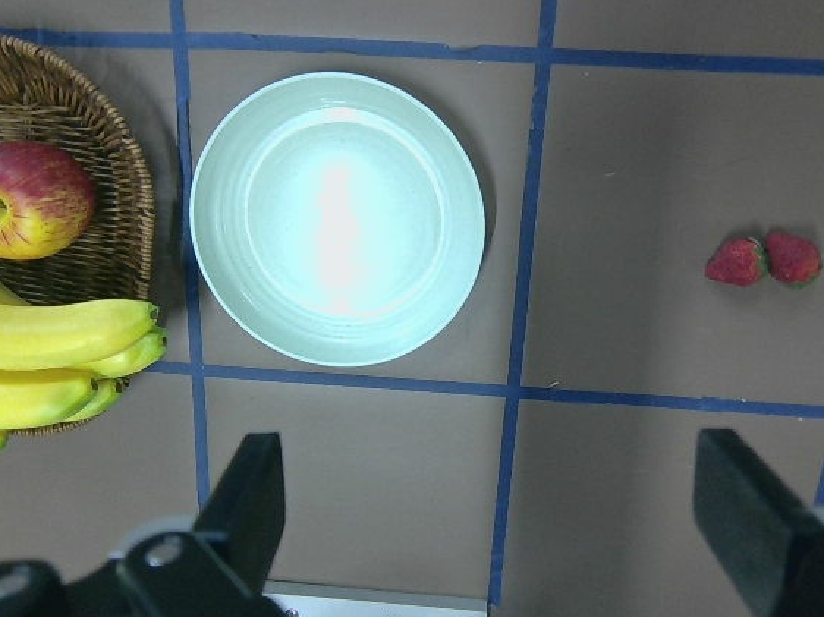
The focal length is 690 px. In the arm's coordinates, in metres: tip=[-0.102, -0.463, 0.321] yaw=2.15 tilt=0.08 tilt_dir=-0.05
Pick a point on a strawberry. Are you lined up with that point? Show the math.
Strawberry: pixel (738, 264)
Where the gripper would land: (487, 208)
Error right in the picture ≈ 0.163 m
Error up in the picture ≈ -0.035 m
Picture right, in the arm's axes = (cos(yaw), sin(yaw)) = (cos(2.15), sin(2.15)) = (-0.547, 0.837)
Picture up, in the arm's axes = (-sin(yaw), cos(yaw)) = (-0.837, -0.547)
Move = error right * picture right + error up * picture up = 0.163 * (-0.547, 0.837) + (-0.035) * (-0.837, -0.547) = (-0.060, 0.156) m
New position = tip + move = (-0.102, -0.463) + (-0.060, 0.156) = (-0.162, -0.307) m
Length of the move = sqrt((-0.060)^2 + 0.156^2) = 0.167 m
Lined up (within 0.02 m)? 0.167 >= 0.02, so no
